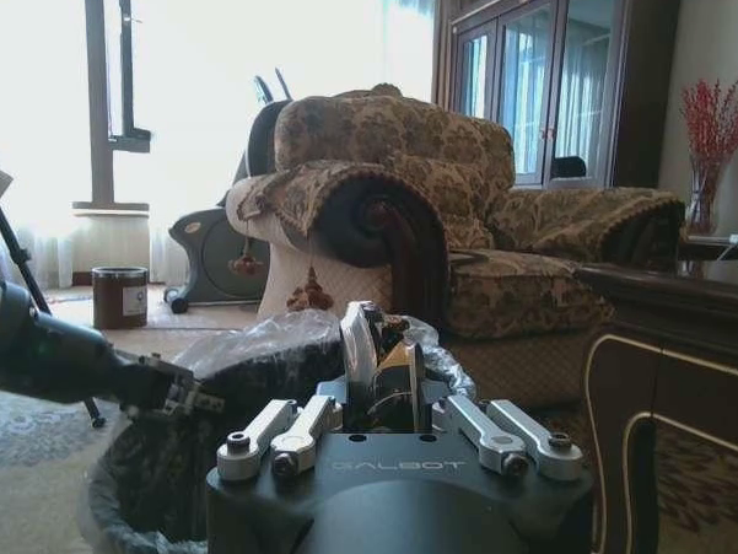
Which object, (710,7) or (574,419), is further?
(710,7)

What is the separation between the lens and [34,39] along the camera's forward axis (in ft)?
8.867

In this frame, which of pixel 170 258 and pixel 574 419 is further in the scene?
pixel 170 258

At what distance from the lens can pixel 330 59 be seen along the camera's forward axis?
3525mm

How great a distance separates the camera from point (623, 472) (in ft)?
2.314

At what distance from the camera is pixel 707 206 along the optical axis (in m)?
2.384

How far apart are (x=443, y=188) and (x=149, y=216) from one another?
2.199 m

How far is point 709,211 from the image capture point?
2.393 metres

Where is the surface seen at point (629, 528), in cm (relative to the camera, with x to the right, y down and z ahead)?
(38.1, 37.0, 70.2)

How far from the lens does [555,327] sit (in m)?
1.249

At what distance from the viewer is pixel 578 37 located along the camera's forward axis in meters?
2.765

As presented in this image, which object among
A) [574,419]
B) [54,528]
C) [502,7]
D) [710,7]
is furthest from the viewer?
[502,7]

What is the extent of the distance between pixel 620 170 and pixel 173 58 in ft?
8.971

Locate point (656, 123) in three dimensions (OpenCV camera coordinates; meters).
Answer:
(1.585, -0.849, 2.674)

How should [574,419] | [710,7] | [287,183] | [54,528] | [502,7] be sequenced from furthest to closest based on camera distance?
[502,7]
[710,7]
[574,419]
[287,183]
[54,528]

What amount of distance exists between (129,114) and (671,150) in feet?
10.421

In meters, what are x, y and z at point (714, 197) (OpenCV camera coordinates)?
(1.696, -0.393, 2.383)

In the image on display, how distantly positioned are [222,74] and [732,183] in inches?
118.16

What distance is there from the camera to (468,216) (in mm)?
1663

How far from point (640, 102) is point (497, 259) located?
1.986m

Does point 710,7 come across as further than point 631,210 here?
Yes

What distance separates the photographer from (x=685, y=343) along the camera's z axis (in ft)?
2.024

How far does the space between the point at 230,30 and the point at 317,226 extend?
9.130 feet
